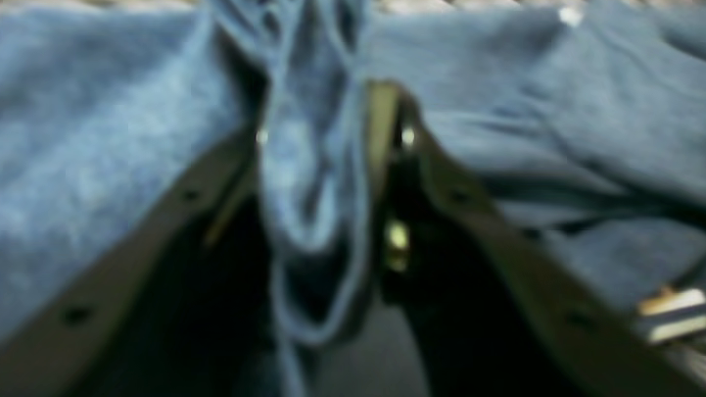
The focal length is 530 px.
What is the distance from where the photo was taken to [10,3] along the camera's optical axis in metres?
0.173

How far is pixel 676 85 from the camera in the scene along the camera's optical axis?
0.260 meters

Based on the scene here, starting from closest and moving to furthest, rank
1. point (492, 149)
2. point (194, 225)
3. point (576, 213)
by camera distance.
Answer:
point (194, 225)
point (492, 149)
point (576, 213)

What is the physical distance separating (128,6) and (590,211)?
0.206 metres

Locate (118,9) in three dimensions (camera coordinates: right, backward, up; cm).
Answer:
(-8.6, -18.4, 6.9)

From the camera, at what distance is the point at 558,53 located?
243 mm

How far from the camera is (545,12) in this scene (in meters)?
0.247

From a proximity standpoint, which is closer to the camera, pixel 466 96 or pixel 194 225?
pixel 194 225

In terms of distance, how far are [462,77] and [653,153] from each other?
0.094m

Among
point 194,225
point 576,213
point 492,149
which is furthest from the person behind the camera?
point 576,213

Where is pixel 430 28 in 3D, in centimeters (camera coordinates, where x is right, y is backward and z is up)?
(3.3, -22.4, 7.3)

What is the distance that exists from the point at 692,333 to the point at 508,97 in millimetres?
139

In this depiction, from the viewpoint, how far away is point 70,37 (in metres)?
0.174

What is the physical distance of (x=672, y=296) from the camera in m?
0.250

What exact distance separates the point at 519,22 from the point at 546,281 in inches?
7.75

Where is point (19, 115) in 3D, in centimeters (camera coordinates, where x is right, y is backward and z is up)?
(-11.0, -16.8, 2.7)

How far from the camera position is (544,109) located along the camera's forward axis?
0.230m

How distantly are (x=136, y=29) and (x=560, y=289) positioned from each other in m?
0.168

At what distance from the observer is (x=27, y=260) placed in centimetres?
16.2

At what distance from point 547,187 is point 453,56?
67mm

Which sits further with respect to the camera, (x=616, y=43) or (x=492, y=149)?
(x=616, y=43)

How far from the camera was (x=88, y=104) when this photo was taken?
173 millimetres
